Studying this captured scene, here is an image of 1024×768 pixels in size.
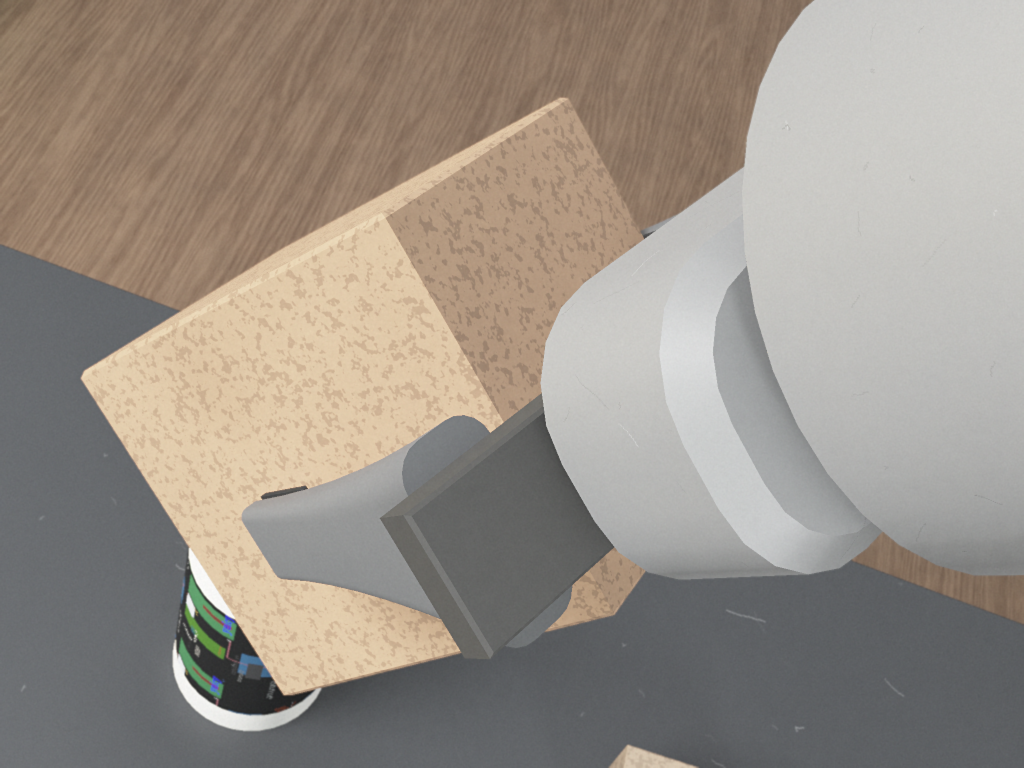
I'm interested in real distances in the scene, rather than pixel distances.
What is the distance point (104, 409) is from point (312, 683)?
2.36 inches

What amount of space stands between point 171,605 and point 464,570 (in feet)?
1.48

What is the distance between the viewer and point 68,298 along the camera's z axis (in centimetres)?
64.8

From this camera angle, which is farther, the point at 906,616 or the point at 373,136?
the point at 373,136

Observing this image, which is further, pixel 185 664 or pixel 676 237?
pixel 185 664

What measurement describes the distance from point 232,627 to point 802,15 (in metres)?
0.38

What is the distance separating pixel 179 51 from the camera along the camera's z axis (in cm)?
191.3

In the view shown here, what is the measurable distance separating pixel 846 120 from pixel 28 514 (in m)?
0.52

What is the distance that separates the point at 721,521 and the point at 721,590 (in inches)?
20.43

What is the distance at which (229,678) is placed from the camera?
1.694ft

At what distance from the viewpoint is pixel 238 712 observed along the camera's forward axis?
1.764 feet

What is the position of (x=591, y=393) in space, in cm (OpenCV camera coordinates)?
(0.8, 0.1, 14.5)

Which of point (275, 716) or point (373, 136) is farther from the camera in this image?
point (373, 136)

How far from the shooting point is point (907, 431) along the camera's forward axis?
0.414 ft

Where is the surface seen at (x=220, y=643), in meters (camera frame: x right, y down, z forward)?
(-0.103, 0.091, 0.499)

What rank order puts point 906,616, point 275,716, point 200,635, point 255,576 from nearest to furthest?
point 255,576, point 200,635, point 275,716, point 906,616

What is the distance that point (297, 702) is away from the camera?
54.5cm

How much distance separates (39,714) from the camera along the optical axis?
535mm

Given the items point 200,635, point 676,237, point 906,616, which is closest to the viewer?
point 676,237

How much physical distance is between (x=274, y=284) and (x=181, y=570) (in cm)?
39.6

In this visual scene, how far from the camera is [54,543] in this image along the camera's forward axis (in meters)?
0.58

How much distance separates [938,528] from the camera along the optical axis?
0.442ft

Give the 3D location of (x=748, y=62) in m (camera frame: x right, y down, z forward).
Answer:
(0.369, -0.502, 2.213)
